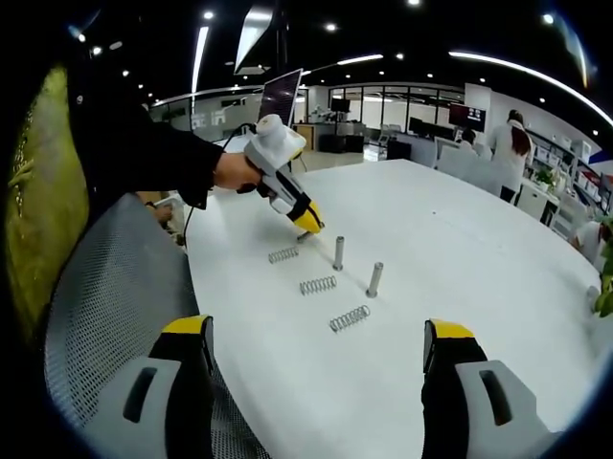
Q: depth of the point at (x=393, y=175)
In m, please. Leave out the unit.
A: 0.80
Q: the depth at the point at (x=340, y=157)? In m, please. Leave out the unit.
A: 4.47
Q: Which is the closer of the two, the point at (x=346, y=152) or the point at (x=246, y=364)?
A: point at (x=246, y=364)
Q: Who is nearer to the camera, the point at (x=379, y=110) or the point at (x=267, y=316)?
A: point at (x=267, y=316)
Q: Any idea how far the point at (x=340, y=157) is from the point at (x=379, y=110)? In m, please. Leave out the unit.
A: 2.35
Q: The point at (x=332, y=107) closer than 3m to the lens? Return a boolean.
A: False
